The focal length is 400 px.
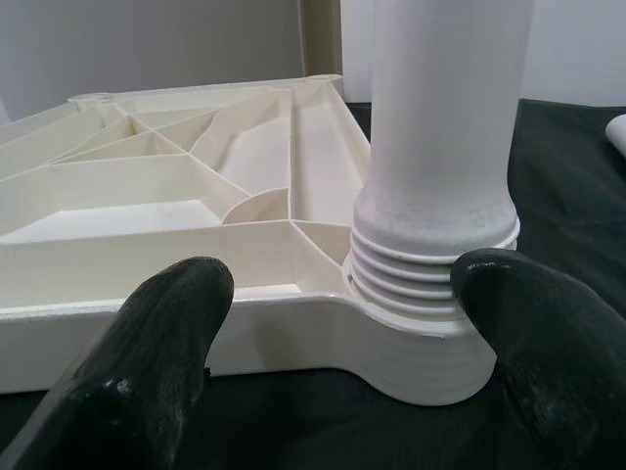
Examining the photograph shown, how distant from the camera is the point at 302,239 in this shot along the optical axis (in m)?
0.14

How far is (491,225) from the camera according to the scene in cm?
10.2

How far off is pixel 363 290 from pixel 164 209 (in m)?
0.17

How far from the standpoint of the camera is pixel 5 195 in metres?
0.22

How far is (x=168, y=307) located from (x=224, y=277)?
2.5cm

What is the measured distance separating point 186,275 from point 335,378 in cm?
7.8

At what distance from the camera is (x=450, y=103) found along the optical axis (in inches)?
3.56

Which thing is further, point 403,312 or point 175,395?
point 403,312

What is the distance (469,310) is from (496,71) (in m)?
0.05

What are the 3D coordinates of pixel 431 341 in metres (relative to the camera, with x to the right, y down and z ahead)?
(0.032, 0.031, 0.108)

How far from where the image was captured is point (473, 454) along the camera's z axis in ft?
0.36

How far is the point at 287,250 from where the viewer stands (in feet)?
0.49

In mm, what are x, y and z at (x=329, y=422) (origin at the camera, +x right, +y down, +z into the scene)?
(5, 60, 122)

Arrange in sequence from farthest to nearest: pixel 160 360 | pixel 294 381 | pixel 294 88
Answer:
pixel 294 88, pixel 294 381, pixel 160 360

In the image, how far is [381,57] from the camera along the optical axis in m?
0.10

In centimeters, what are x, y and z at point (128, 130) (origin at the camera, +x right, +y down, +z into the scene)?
(-18.1, -9.5, 38.7)

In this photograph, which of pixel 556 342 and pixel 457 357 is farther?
pixel 457 357

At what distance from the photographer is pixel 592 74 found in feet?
1.25

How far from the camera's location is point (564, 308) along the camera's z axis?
6.8 cm

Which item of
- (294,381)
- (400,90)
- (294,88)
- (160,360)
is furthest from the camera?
(294,88)

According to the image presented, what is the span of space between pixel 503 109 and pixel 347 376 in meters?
0.10

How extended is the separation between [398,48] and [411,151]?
24 mm

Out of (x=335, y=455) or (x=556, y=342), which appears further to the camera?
(x=335, y=455)
